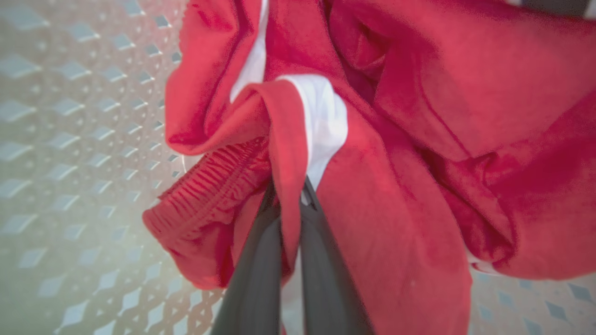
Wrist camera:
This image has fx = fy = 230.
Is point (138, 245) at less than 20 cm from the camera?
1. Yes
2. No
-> 1. Yes
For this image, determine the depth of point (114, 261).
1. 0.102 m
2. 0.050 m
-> 1. 0.102 m
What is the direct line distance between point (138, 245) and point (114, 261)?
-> 0.013 m.
